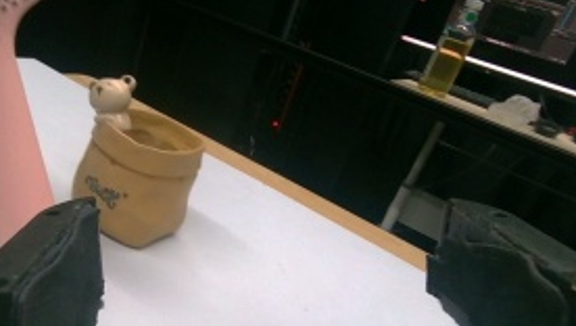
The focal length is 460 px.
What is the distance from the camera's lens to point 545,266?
0.07 meters

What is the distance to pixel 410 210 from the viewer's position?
1748mm

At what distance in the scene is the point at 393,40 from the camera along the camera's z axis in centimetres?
159.0

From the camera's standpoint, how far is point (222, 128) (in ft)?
6.11

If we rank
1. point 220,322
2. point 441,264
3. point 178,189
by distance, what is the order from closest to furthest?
point 441,264, point 220,322, point 178,189

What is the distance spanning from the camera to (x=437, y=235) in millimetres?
1740

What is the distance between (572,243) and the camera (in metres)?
1.58

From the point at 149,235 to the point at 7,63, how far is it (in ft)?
0.47

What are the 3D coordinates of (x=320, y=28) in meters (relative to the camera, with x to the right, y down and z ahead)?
(0.113, -0.494, 1.740)

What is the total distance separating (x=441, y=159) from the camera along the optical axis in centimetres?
168.1

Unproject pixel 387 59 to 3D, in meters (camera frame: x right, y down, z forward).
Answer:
(0.326, -0.345, 1.608)

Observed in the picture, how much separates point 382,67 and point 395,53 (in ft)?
0.20

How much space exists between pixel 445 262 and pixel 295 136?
5.821 feet

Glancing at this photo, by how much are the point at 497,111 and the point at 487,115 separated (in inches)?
1.88

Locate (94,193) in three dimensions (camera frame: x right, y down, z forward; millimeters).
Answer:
(-131, 20, 294)

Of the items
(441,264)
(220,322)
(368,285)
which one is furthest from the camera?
(368,285)

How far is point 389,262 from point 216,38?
1522 mm

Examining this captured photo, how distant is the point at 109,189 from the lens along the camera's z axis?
0.944ft

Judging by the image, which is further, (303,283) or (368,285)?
(368,285)

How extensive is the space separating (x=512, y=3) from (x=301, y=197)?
127.3 centimetres

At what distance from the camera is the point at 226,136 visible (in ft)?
6.12

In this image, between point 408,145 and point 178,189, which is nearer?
point 178,189

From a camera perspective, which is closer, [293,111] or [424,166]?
[424,166]
